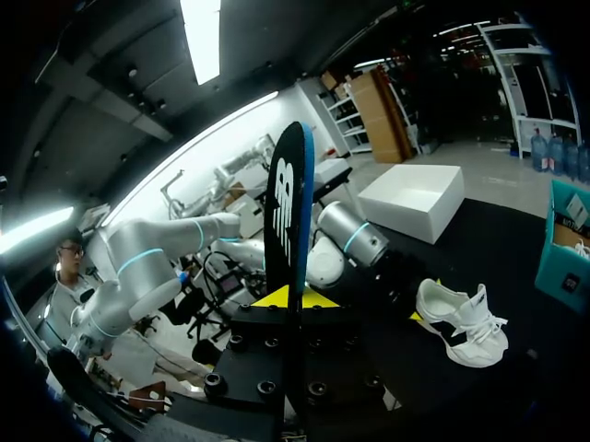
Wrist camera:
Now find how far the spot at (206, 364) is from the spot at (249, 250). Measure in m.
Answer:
1.49
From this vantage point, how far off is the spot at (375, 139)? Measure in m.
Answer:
3.36
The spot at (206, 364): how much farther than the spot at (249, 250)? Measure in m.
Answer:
0.60
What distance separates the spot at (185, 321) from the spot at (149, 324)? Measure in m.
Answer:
2.49
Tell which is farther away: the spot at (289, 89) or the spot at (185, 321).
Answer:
spot at (289, 89)
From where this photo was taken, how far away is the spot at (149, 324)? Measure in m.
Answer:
2.84
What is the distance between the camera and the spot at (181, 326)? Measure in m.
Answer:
2.33
